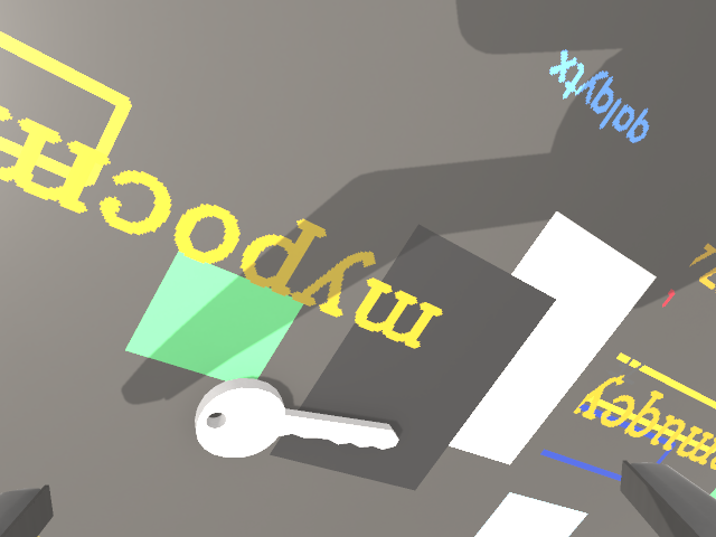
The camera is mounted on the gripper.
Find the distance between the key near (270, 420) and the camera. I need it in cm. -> 12.0 cm
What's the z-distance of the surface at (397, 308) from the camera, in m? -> 0.122 m
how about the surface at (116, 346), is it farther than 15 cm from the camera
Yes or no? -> no
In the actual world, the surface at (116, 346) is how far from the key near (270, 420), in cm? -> 3.5 cm
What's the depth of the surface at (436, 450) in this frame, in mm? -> 146 mm
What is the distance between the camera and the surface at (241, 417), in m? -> 0.118 m
